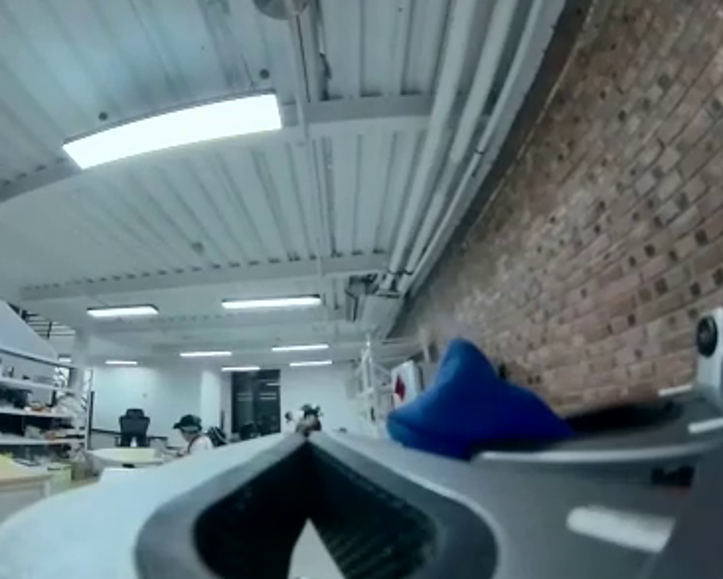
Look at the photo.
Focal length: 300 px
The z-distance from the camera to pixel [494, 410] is 0.12 m.
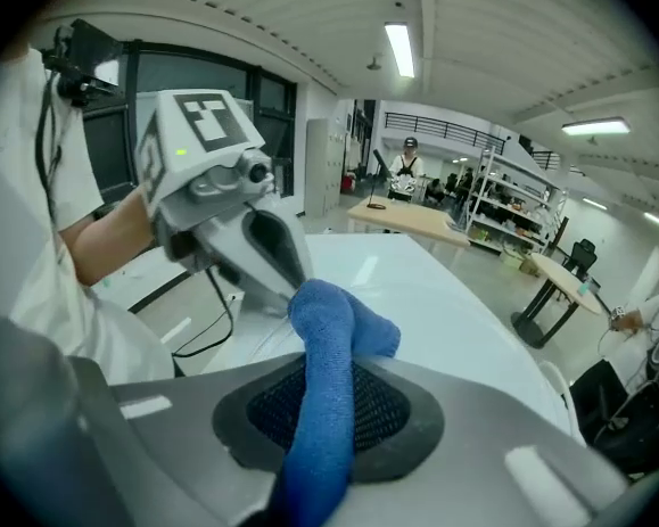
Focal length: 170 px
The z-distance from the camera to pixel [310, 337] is 0.09 m.
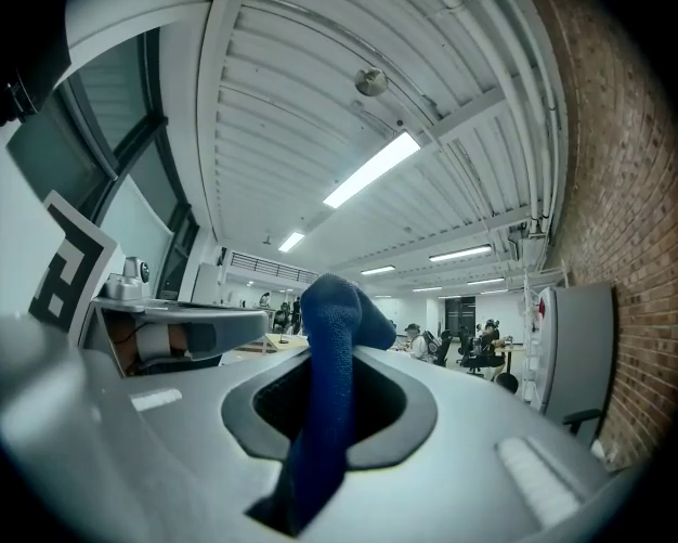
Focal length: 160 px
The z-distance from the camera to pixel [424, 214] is 2.23 m.
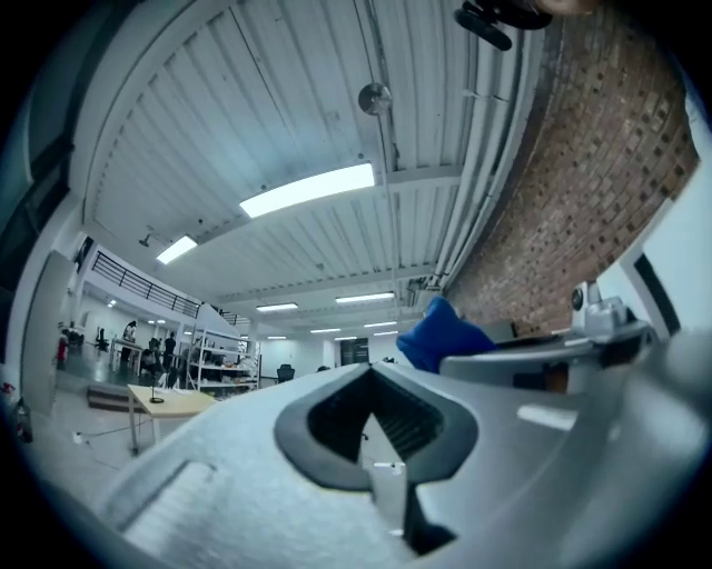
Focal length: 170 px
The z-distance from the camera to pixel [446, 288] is 3.17 m.
